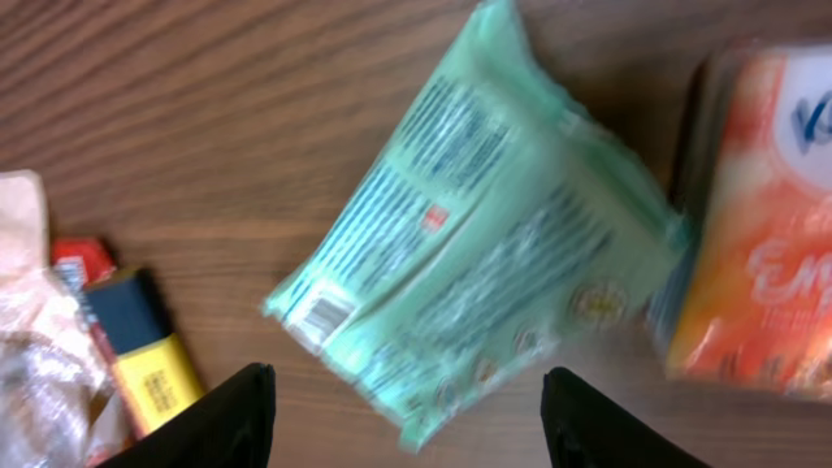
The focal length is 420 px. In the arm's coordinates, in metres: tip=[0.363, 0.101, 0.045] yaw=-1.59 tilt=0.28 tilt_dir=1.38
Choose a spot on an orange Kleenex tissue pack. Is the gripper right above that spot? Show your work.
Orange Kleenex tissue pack: pixel (741, 313)
Going straight down, the gripper lands at: (455, 280)
Error right in the image ≈ 0.069 m
Error up in the image ≈ 0.017 m, after correcting for the viewing angle (in raw pixels, the point is below the landing spot)
Image right, in the arm's axes = (cos(yaw), sin(yaw)) = (cos(-1.59), sin(-1.59)) = (-0.019, -1.000)
Image up, in the arm's axes = (-sin(yaw), cos(yaw)) = (1.000, -0.019)
Move = error right × image right + error up × image up = 0.069 × (-0.019, -1.000) + 0.017 × (1.000, -0.019) = (0.016, -0.069) m
Goal = tip + move = (0.363, 0.101) + (0.016, -0.069) = (0.379, 0.032) m
Distance to move = √(0.016² + (-0.069)²) = 0.071 m
Lined up (within 0.02 m)? 0.071 ≥ 0.02, so no
